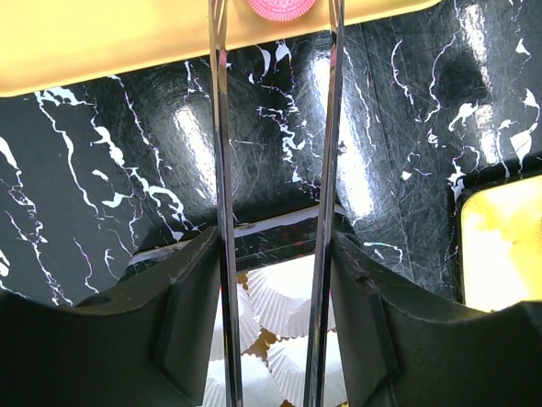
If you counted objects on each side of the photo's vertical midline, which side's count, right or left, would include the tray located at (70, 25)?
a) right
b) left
b)
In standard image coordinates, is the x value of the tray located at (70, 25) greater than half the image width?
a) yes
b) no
b)
